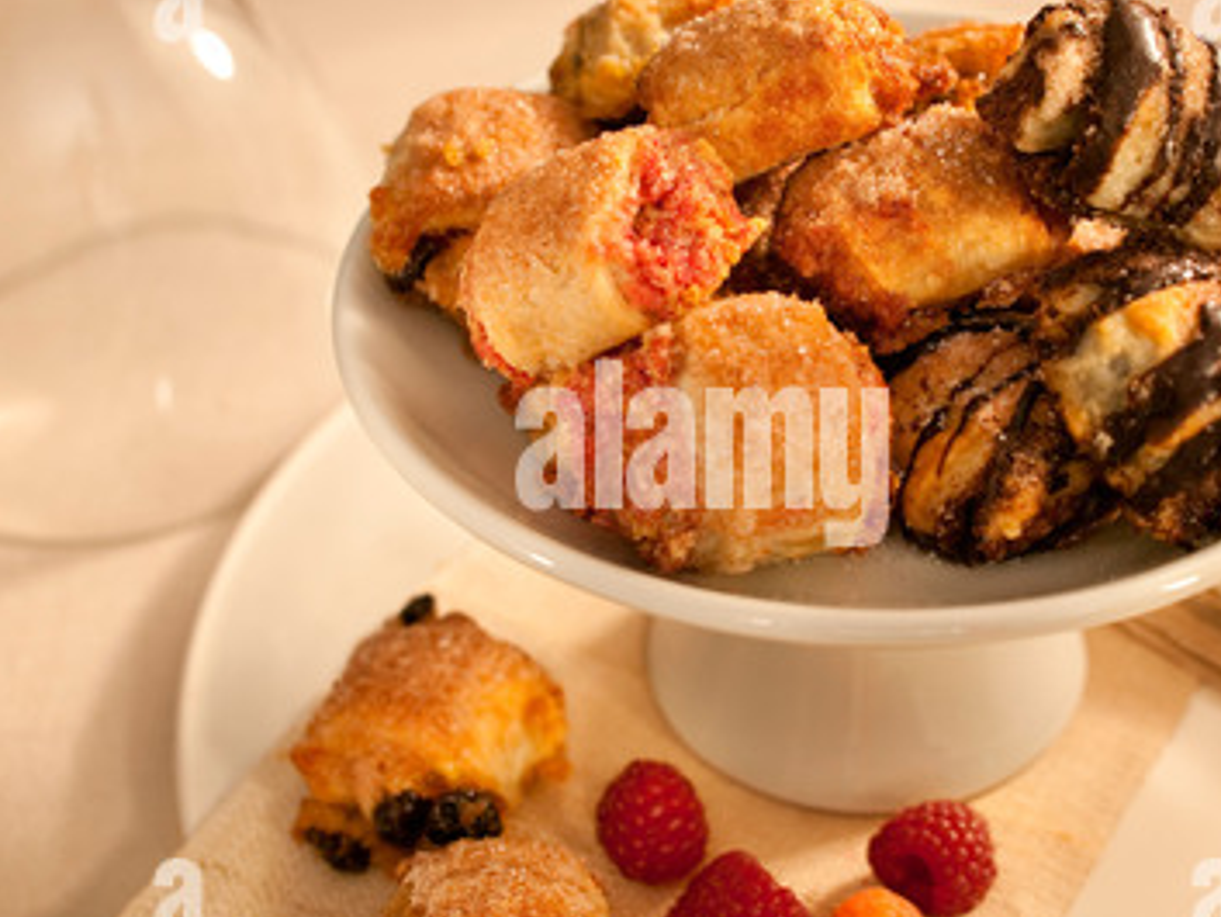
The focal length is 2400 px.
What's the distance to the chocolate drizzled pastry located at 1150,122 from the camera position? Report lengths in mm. Depth: 438 millimeters.
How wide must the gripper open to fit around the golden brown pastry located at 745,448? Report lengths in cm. Something like 6.3 centimeters.
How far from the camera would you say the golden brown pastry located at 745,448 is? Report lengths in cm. The camera is 44.3 centimeters from the golden brown pastry located at 745,448.
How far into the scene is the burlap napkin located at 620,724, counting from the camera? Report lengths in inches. Depth: 21.8 inches.
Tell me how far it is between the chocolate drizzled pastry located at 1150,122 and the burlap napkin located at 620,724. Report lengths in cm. Around 19.5 centimeters.
